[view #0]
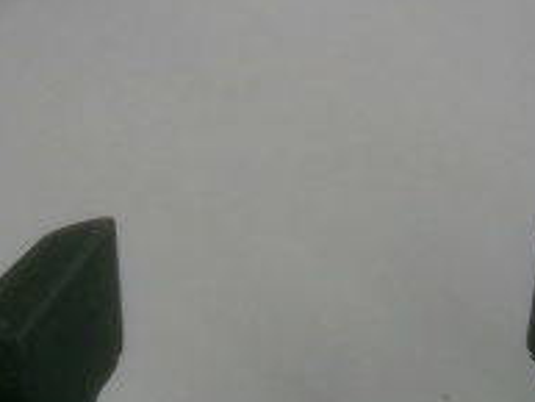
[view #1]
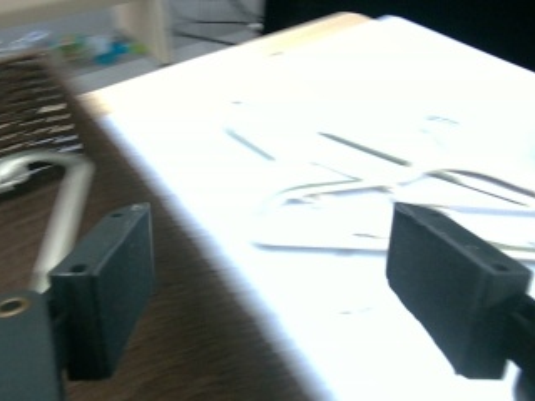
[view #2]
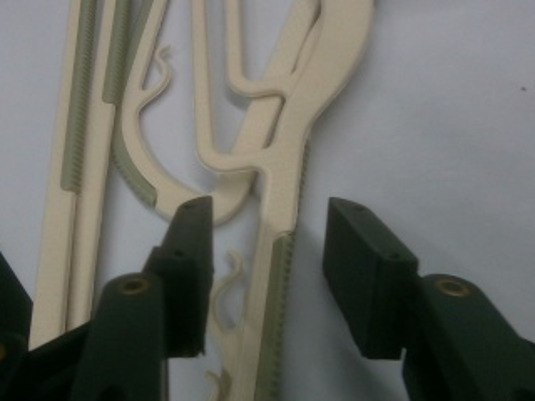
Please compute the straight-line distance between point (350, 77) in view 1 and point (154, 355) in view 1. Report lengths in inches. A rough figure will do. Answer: 17 inches
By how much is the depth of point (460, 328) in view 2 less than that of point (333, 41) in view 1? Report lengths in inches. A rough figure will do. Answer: 21 inches
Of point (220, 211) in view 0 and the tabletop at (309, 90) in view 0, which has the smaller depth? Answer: point (220, 211) in view 0
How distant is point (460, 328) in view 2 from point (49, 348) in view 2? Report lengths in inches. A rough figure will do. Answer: 3 inches
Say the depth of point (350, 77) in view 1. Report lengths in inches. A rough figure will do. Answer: 20 inches
